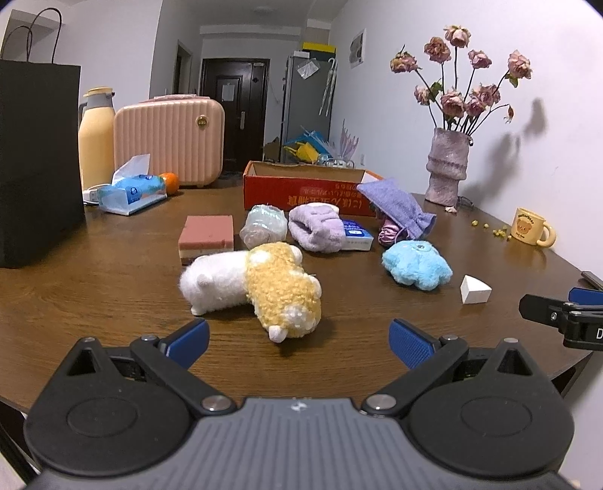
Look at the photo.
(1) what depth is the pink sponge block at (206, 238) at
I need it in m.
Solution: 0.344 m.
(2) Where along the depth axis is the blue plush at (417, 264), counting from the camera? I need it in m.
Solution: 0.335 m.
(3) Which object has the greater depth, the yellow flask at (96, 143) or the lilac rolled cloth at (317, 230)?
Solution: The yellow flask.
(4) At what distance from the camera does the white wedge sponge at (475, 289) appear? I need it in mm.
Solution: 301 mm.
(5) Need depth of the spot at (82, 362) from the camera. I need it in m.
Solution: 0.070 m.
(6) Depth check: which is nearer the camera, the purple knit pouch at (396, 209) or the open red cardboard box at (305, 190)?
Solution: The purple knit pouch.
